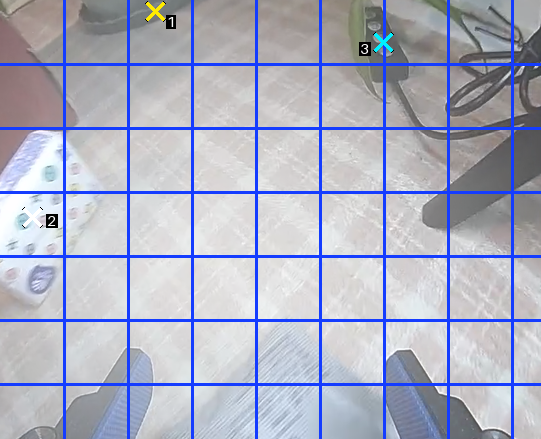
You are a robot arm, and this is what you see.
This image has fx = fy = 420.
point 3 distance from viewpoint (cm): 21.7
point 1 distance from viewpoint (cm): 31.0
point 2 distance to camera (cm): 16.8
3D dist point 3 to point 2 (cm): 20.5
